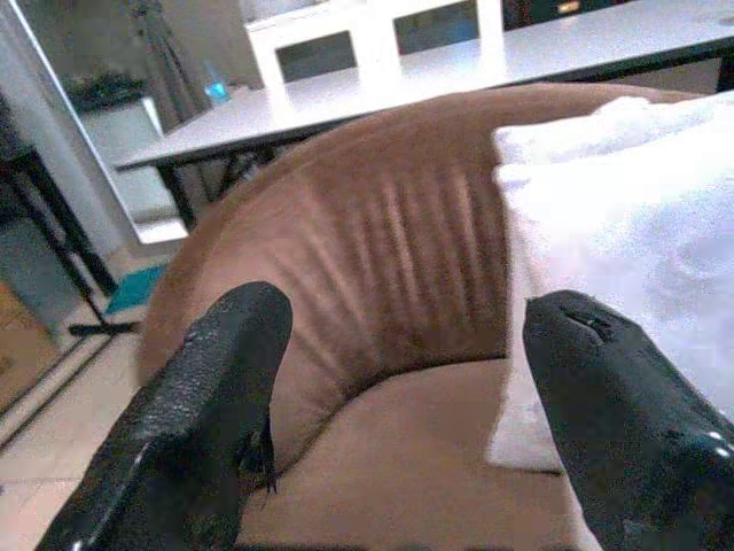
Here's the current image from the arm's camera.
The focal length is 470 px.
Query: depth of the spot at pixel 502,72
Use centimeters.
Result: 84.3 centimeters
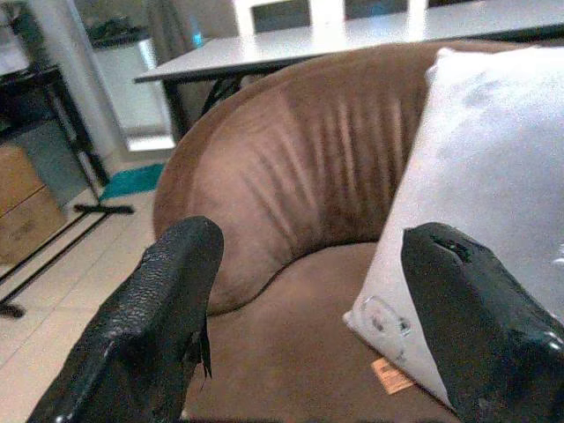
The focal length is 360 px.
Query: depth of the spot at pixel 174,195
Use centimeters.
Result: 59.2 centimeters
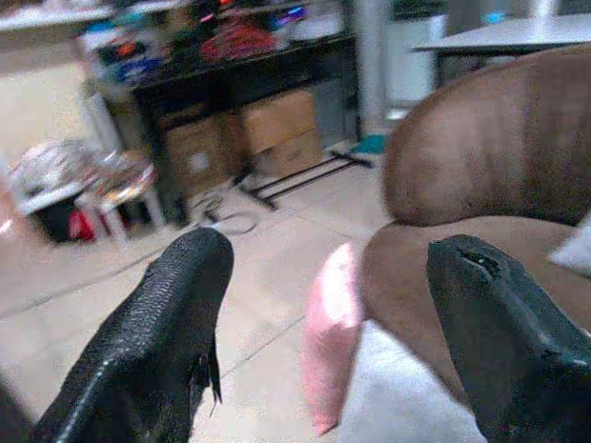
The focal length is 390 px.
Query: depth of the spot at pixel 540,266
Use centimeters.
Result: 72.6 centimeters
